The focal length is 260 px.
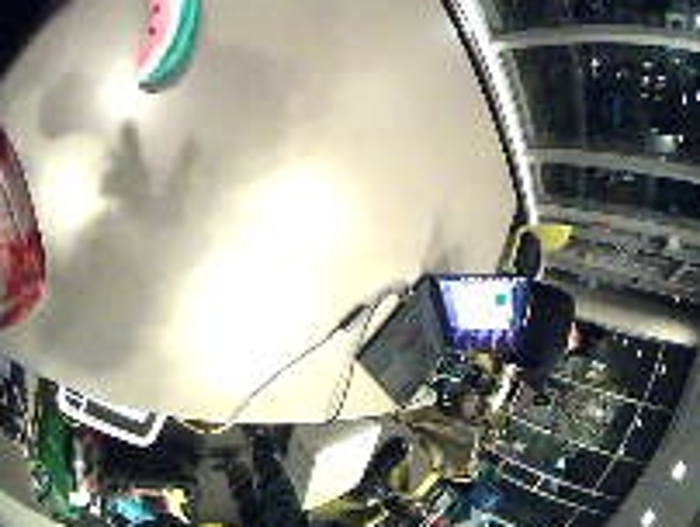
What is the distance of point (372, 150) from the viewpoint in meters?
0.408

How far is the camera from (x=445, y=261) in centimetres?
66.3

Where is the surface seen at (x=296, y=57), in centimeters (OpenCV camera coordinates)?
(-7.7, -27.1, 27.7)

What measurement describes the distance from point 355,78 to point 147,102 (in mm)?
295

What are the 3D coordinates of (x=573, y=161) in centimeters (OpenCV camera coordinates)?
(210.2, -88.9, 178.8)

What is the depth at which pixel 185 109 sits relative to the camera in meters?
0.223

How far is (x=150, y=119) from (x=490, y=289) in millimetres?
660

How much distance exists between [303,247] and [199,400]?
27.4 cm

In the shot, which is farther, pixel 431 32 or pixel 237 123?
pixel 431 32

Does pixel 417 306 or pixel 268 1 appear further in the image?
pixel 417 306

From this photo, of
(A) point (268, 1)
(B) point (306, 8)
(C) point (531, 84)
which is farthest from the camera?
(C) point (531, 84)

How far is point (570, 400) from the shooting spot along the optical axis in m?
3.162

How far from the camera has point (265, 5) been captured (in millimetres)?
220

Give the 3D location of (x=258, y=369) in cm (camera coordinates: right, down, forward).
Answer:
(-14.1, 16.5, 38.2)

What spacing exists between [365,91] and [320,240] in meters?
0.252

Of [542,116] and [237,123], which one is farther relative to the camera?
[542,116]

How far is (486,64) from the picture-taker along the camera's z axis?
1266mm

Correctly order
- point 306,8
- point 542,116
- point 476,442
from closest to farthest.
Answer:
point 306,8
point 476,442
point 542,116

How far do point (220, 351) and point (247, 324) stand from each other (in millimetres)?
55

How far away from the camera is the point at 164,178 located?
235 mm

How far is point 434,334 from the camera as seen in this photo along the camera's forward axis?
0.706 meters

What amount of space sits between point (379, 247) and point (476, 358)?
2760 millimetres

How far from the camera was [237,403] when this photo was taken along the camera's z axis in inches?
14.61
